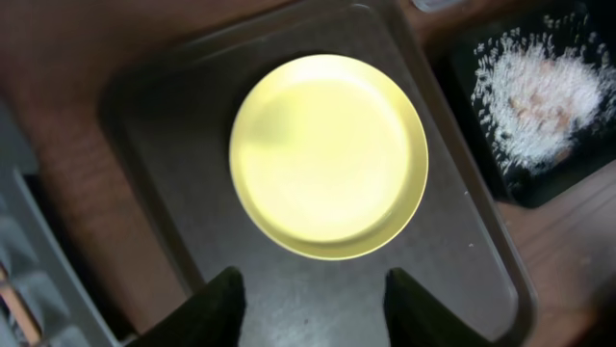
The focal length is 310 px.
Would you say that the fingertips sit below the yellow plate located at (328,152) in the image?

yes

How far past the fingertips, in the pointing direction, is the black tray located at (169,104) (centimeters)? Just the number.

20.3

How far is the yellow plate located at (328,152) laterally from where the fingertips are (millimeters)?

right by 17

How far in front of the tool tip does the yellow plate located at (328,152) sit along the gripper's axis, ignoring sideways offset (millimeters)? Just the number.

211

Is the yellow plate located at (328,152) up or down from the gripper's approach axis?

down

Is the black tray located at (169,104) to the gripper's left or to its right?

left

